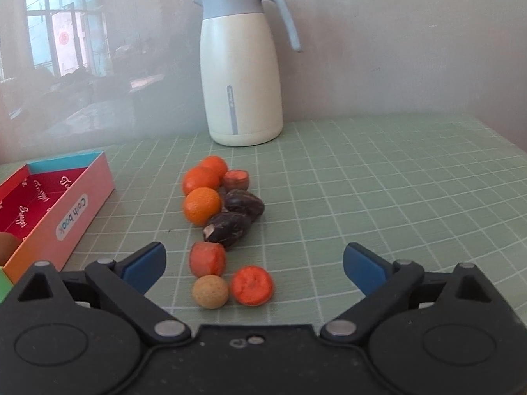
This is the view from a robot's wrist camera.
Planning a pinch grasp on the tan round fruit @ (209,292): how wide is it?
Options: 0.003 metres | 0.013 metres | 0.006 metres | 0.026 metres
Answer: 0.026 metres
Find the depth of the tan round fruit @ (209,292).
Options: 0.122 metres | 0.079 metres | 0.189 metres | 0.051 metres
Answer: 0.189 metres
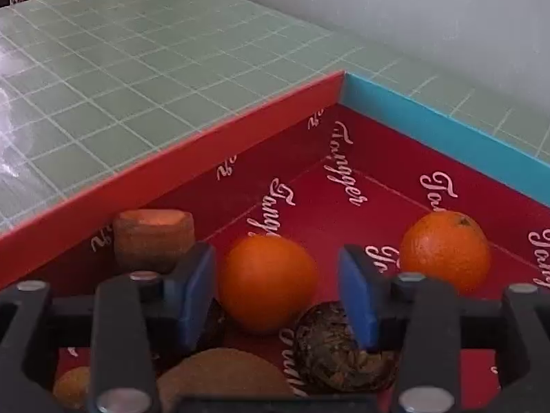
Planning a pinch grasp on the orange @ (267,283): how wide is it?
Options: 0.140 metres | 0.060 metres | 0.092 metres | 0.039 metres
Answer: 0.039 metres
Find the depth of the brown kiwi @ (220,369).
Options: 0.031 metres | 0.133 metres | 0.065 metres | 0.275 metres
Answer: 0.133 metres
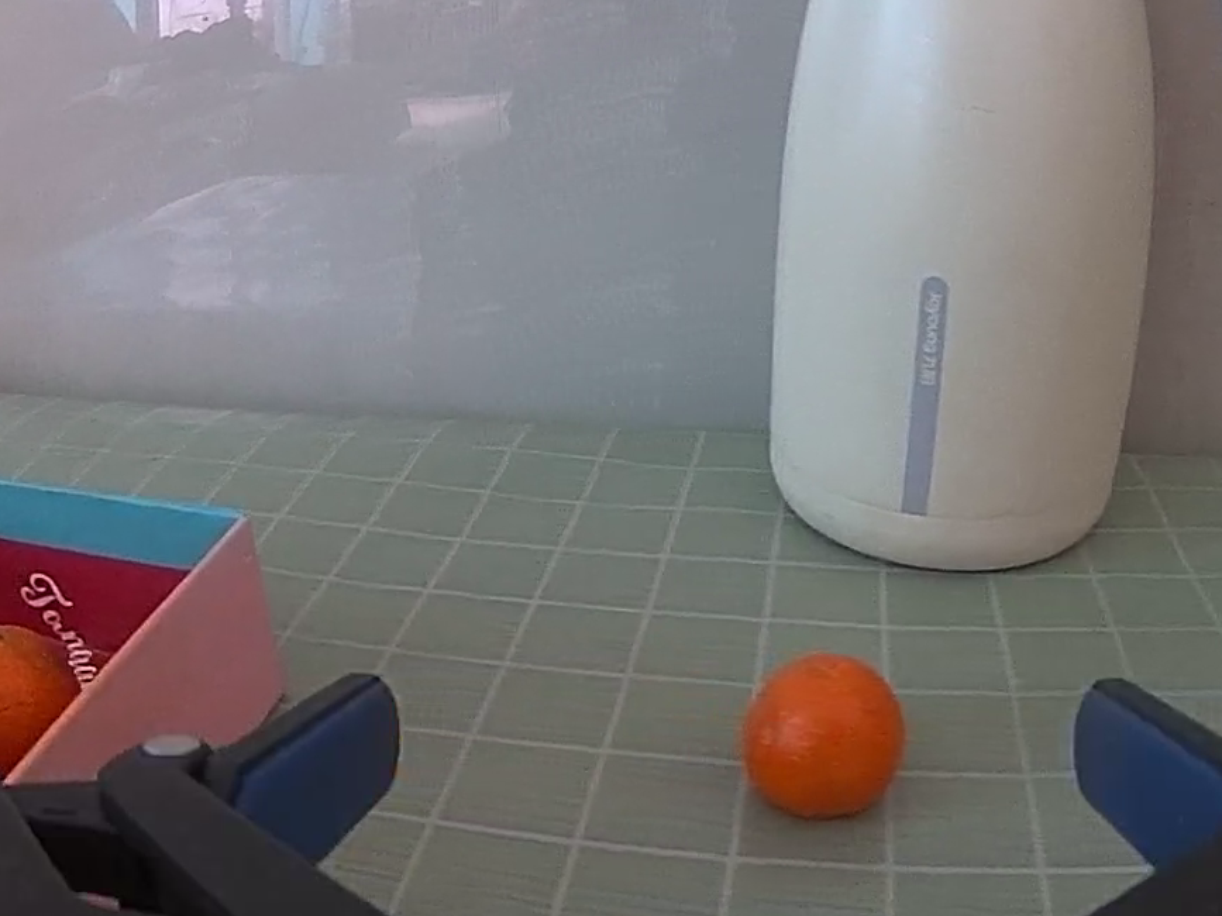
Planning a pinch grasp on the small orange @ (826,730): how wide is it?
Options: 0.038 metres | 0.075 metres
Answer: 0.038 metres
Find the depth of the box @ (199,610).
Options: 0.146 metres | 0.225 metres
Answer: 0.225 metres
